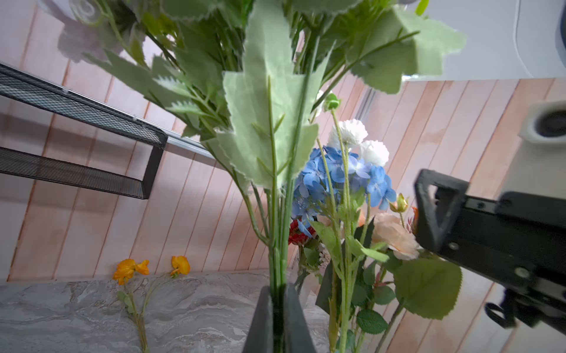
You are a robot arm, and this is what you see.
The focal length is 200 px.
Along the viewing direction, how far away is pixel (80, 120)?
32.4 centimeters.
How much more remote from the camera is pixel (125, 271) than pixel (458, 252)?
31.5 centimeters.
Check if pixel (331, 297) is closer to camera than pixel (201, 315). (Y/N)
Y.
